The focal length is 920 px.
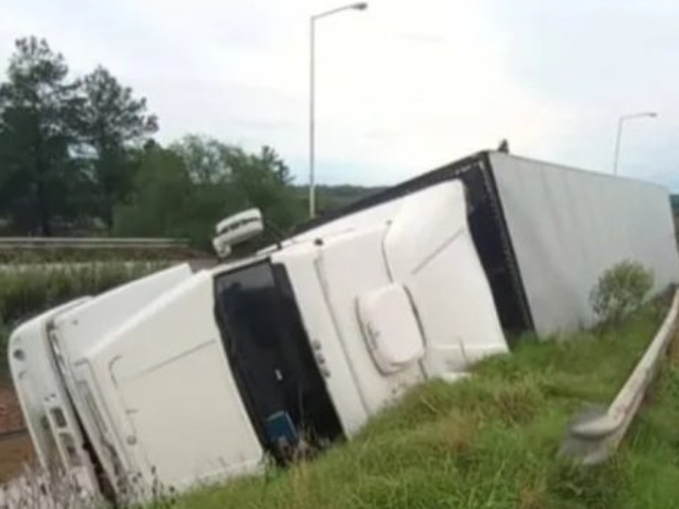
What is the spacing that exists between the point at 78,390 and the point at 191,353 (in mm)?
648

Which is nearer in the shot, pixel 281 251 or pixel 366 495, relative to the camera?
pixel 366 495

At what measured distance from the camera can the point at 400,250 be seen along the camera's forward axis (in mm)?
6574

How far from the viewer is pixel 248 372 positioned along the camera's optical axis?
536 cm

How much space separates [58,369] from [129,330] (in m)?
0.64

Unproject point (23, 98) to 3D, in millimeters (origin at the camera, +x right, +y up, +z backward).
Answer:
(-22137, 10921, -64693)

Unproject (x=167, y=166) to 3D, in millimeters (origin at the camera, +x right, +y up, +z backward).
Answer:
(-8769, 4497, -47024)

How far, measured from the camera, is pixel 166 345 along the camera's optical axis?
203 inches

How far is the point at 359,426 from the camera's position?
220 inches

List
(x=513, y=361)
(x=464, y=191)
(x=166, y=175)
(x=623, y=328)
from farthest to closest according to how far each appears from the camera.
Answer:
(x=166, y=175) > (x=623, y=328) > (x=464, y=191) > (x=513, y=361)

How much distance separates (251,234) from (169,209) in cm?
4114

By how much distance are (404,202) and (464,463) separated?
385 centimetres

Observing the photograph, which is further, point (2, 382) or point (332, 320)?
point (2, 382)

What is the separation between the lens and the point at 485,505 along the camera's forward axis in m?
3.88

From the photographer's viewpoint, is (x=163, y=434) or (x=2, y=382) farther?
(x=2, y=382)

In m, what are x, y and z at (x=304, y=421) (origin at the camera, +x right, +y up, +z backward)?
(-0.21, -1.01, -5.53)

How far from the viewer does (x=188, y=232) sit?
44380mm

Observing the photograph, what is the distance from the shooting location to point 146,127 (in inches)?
2767

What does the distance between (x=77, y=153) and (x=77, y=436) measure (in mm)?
63627

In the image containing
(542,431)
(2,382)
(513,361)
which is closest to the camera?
(542,431)

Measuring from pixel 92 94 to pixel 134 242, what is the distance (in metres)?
34.4

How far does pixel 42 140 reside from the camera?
211 feet

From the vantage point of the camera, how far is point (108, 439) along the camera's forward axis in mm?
5067
